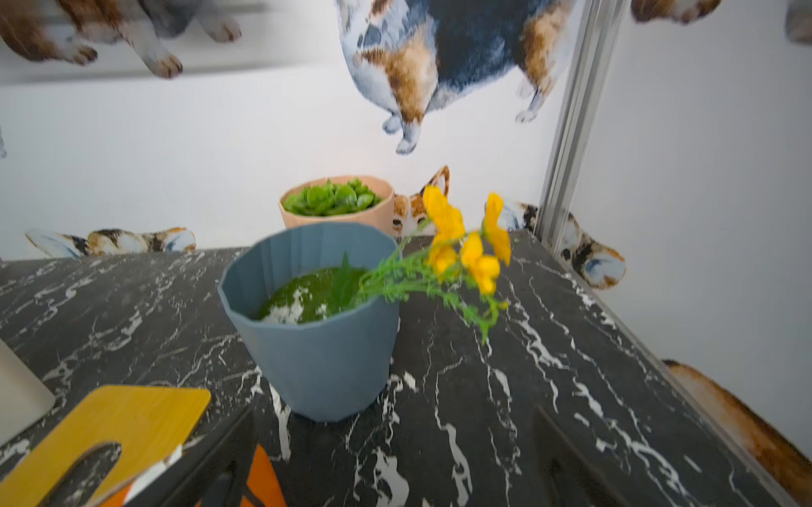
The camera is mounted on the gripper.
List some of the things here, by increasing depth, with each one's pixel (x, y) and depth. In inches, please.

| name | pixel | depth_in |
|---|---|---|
| blue plant pot | [333, 368] | 7.7 |
| yellow cutting board | [148, 423] | 9.8 |
| green succulent plant | [329, 198] | 11.7 |

